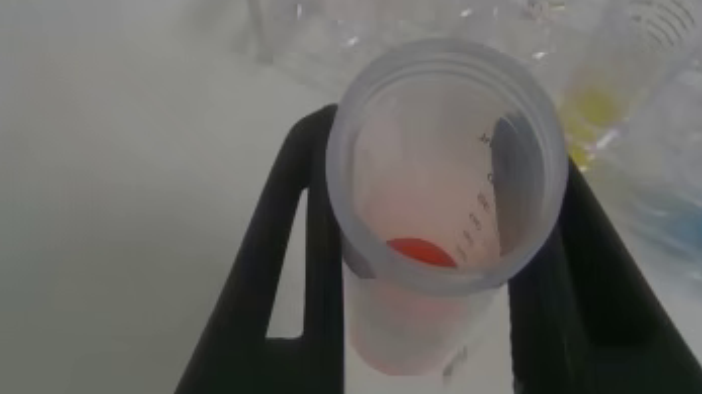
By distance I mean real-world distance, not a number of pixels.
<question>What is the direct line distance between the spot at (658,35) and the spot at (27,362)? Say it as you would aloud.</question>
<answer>ten inches</answer>
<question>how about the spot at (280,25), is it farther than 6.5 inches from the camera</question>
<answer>yes</answer>
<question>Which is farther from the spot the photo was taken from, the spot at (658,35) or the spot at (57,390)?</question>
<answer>the spot at (57,390)</answer>
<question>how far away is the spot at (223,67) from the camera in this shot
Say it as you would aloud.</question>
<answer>twelve inches</answer>
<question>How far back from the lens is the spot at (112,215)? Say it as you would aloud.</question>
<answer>eleven inches</answer>
